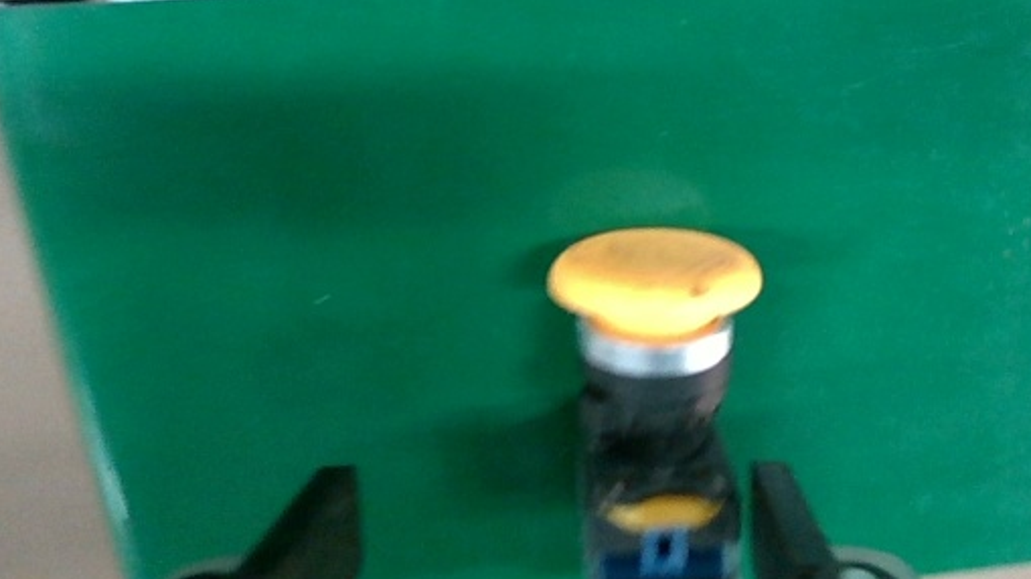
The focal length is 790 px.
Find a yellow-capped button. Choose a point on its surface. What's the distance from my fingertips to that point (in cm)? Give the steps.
Where the fingertips would meet: pixel (556, 491), depth: about 16.4 cm
Yellow-capped button: pixel (655, 288), depth: about 14.4 cm
Ahead = object depth - fingertip depth = 14.4 - 16.4 = -2.0 cm
Right of the fingertips: about 1.9 cm
Down from the fingertips: about -4.5 cm
Straight-line distance = sqrt(ahead^2 + right^2 + down^2) = sqrt((-2.0)^2 + 1.9^2 + (-4.5)^2) = 5.3 cm
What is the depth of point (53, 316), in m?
0.160
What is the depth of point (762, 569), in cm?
13.9
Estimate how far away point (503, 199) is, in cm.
15.8
